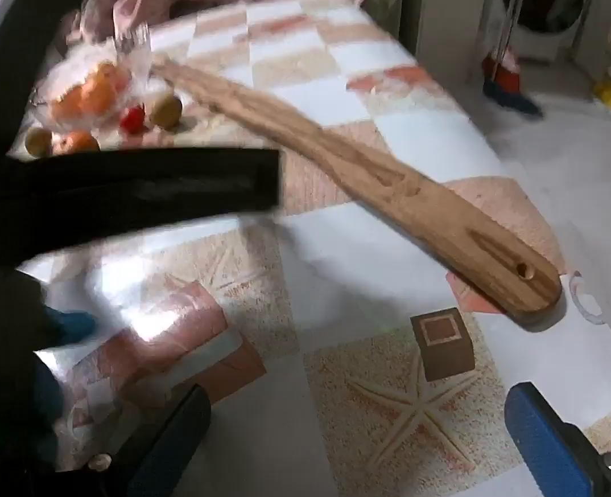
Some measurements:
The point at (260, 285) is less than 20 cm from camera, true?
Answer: Yes.
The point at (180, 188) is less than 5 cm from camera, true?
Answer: No.
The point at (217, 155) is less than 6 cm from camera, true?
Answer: No.
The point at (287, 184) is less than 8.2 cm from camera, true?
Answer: No.
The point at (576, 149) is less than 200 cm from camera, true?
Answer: Yes.
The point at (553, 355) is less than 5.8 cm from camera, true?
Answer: No.
